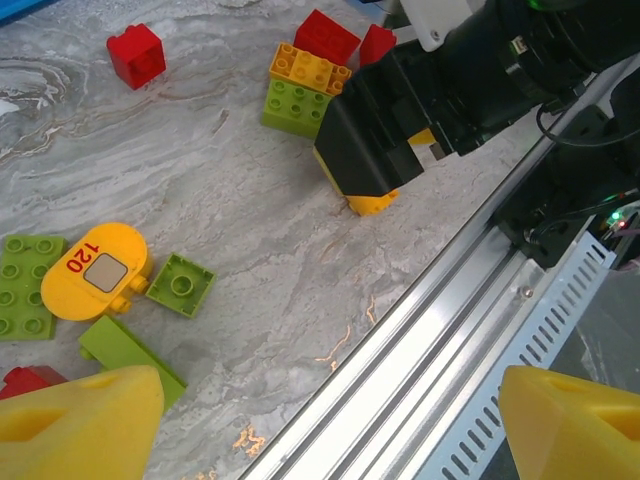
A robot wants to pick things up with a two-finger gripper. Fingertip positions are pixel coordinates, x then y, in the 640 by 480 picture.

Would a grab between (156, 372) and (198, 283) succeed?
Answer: No

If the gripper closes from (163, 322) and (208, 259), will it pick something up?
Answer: Yes

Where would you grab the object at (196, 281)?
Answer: [[182, 335], [188, 246]]

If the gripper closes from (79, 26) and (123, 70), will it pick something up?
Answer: No

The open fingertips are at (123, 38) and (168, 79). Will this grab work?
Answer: Yes

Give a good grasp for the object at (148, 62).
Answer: [[110, 84], [170, 50]]

